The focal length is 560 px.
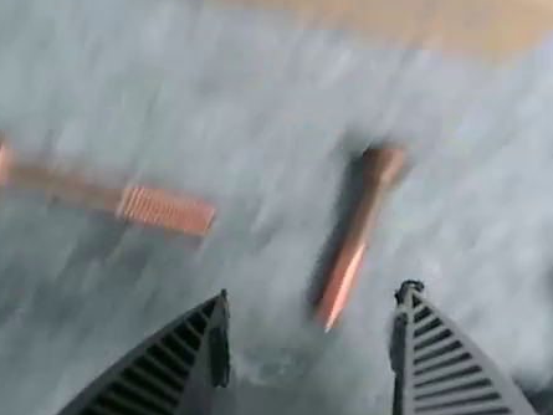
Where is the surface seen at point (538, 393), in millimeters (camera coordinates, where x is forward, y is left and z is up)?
(217, -101, -72)

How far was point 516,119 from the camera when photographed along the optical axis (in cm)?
26.9

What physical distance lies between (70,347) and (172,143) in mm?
77

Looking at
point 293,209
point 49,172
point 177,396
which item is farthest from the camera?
point 293,209

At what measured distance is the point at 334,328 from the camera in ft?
0.64

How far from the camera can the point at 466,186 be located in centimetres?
24.2

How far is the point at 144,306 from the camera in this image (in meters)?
0.17

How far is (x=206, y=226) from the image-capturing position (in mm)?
190

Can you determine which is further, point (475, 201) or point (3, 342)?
point (475, 201)

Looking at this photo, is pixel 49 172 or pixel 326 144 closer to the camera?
pixel 49 172

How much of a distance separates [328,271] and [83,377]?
9.0 centimetres

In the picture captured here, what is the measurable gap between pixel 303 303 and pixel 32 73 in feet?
0.40

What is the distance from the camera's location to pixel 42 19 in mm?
198

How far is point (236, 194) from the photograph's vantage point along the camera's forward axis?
20.0 cm

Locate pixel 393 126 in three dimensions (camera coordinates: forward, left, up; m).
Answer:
(0.239, -0.049, 0.034)

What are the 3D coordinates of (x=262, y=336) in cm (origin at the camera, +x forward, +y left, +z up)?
(18.5, 0.5, -4.3)

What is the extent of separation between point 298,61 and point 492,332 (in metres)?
0.13

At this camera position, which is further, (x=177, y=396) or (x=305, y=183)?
(x=305, y=183)

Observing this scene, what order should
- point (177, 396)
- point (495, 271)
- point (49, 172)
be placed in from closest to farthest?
point (177, 396) < point (49, 172) < point (495, 271)

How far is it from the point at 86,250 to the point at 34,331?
0.03 m

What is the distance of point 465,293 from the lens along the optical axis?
0.726ft

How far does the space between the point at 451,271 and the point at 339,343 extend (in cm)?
5.9

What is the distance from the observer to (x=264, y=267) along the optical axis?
194 millimetres
